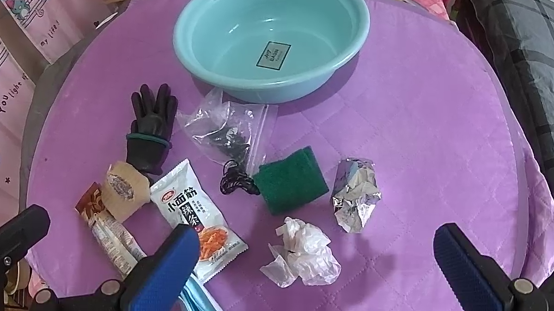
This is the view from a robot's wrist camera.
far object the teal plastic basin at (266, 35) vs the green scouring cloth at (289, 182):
teal plastic basin
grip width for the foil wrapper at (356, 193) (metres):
0.05
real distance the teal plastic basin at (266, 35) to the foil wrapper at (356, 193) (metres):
0.32
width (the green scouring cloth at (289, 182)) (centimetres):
7
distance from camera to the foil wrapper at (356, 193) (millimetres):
286
